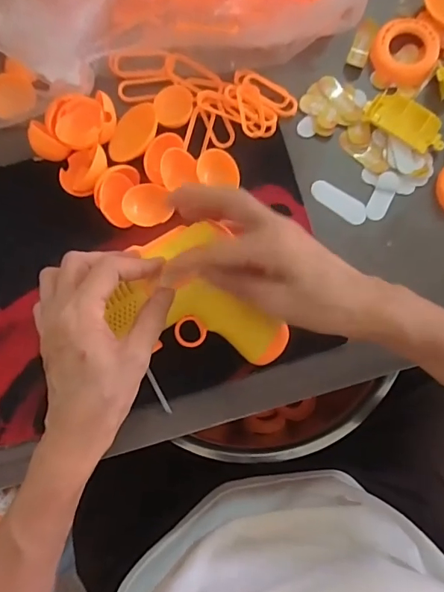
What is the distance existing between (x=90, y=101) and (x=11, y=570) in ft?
1.145

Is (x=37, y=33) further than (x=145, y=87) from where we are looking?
No

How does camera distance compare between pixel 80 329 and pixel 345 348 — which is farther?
pixel 345 348

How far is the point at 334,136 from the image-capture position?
41.8cm

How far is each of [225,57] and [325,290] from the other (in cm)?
25.6

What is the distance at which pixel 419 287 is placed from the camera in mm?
393

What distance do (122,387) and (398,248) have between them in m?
0.259

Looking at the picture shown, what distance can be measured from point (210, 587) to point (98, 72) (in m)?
0.420

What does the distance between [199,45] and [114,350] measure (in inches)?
11.40

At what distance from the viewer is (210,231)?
342 mm

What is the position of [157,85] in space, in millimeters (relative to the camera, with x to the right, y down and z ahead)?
(-57, -188, 432)

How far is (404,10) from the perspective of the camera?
440 millimetres

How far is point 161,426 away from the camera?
0.366 metres

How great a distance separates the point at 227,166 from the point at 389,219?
0.146 m

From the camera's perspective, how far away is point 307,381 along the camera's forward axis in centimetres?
37.2

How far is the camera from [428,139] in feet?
1.320

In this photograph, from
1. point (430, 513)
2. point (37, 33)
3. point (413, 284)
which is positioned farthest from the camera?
point (430, 513)

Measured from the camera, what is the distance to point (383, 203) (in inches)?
15.84

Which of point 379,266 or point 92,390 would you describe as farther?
point 379,266

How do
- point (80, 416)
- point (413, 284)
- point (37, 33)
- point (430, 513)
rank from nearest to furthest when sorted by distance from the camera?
point (80, 416) → point (37, 33) → point (413, 284) → point (430, 513)

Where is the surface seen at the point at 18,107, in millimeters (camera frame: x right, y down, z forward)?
(-176, -163, 421)

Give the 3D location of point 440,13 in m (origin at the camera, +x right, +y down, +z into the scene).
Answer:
(0.194, -0.249, 0.423)

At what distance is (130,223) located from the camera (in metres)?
0.395
